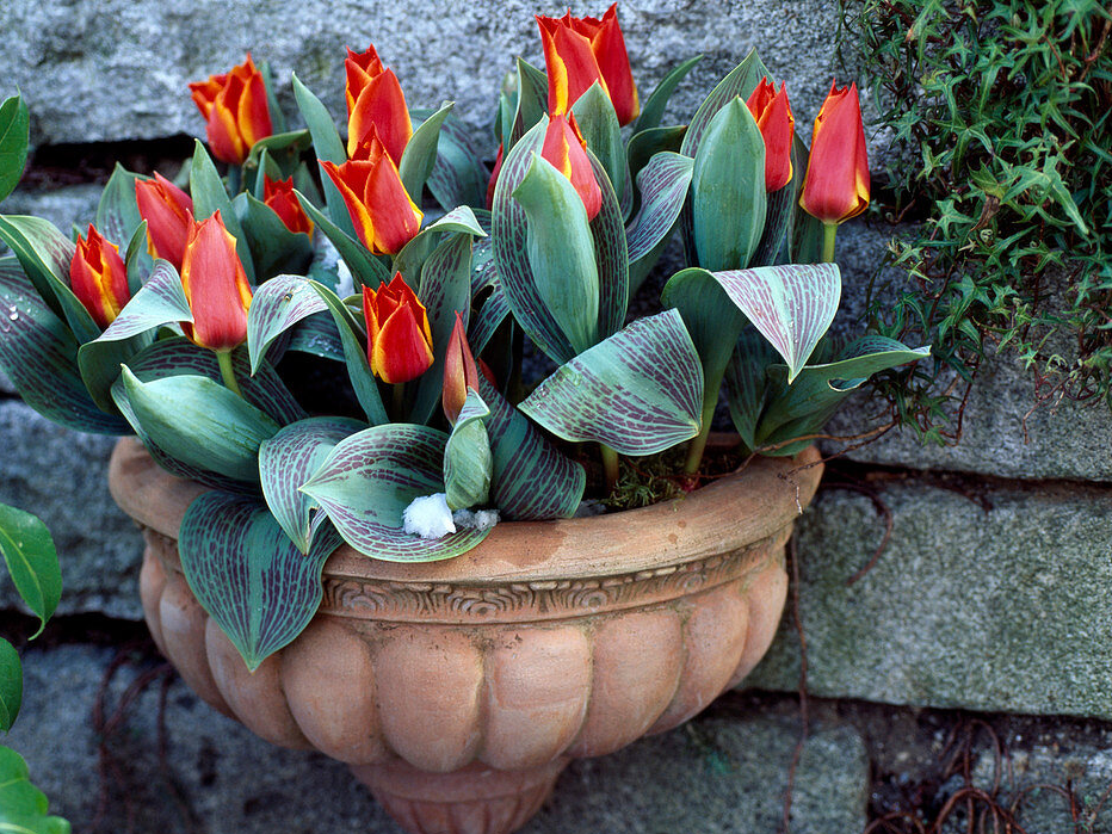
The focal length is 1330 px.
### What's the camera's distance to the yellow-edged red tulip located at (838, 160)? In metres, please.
About 0.698 metres.

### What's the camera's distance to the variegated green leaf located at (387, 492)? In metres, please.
About 0.688 metres.

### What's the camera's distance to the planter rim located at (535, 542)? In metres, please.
About 0.695 metres.

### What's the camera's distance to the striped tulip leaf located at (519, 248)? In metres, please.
About 0.697 metres.

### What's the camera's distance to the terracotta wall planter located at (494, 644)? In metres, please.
About 0.716 metres.

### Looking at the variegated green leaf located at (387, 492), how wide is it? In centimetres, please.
About 7.2 centimetres.

